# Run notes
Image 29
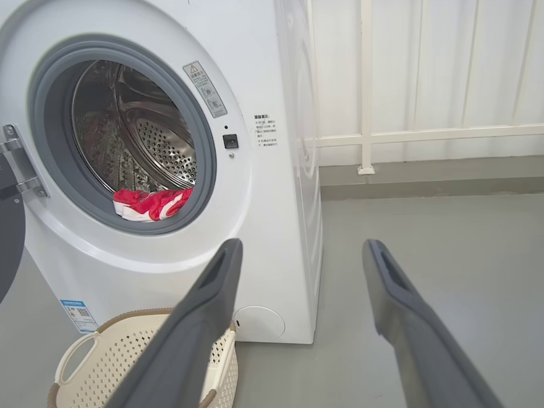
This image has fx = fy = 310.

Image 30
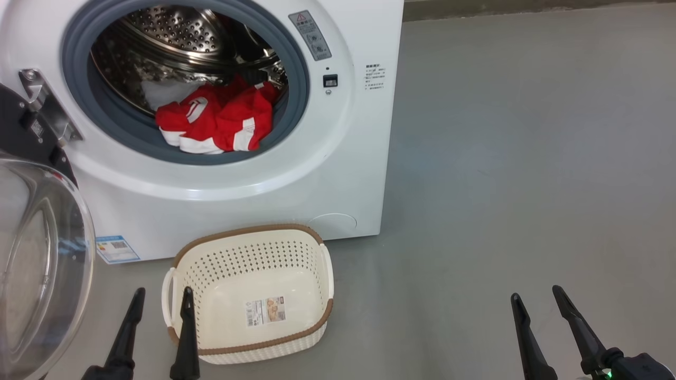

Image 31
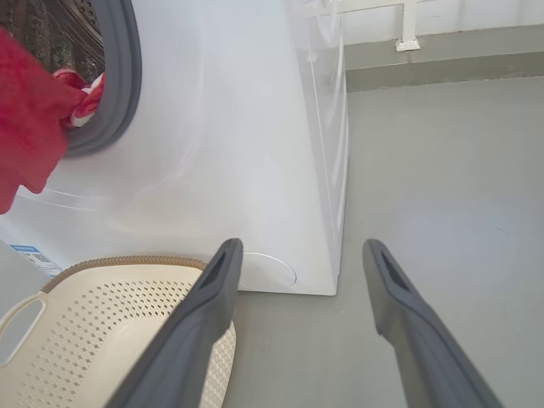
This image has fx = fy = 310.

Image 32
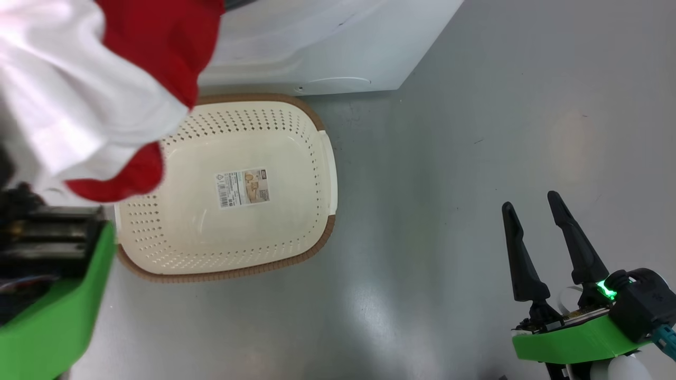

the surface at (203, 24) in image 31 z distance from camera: 0.201 m.
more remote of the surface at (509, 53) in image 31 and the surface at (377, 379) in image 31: The surface at (509, 53) in image 31.
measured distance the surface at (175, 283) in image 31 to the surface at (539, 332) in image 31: 0.463 m.
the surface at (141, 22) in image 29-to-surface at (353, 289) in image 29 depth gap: 0.326 m.
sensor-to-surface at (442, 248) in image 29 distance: 0.790 m.
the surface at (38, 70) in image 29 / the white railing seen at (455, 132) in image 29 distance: 1.139 m.
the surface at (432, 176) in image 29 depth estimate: 1.030 m.
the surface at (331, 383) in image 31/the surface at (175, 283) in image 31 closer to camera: The surface at (331, 383) in image 31.
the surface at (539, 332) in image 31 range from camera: 0.338 m.
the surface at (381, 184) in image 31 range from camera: 0.563 m.
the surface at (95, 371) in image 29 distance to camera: 0.548 m.
